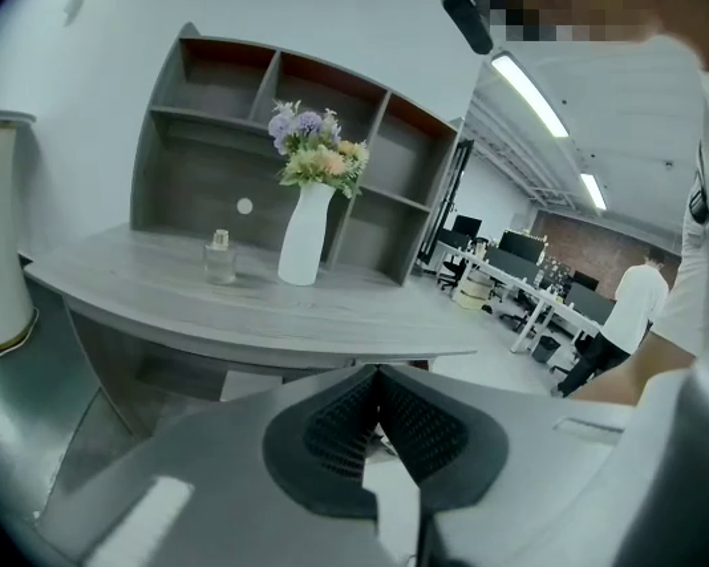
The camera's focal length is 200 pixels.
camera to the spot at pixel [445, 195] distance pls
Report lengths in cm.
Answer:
The depth is 295.2 centimetres.
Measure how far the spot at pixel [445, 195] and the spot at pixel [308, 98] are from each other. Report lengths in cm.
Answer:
About 314.4 centimetres apart.
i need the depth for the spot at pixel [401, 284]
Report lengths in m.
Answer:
Its depth is about 0.671 metres.
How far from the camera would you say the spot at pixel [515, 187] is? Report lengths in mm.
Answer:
About 3344 millimetres.
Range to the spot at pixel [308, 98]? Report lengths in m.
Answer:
About 0.451 metres.
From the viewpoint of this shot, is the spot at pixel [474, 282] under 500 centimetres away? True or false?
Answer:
True
